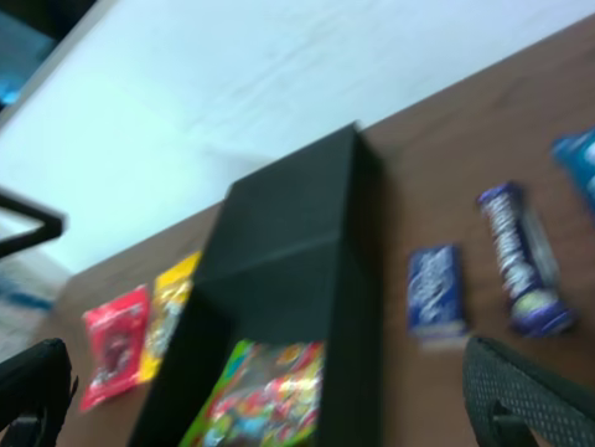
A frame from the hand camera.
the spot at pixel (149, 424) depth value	35.2 centimetres.
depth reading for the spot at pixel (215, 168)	74.1 centimetres.
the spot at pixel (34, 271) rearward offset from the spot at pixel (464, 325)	66.4 centimetres.
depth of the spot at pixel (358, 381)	30.2 centimetres.
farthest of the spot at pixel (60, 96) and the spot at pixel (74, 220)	The spot at pixel (74, 220).
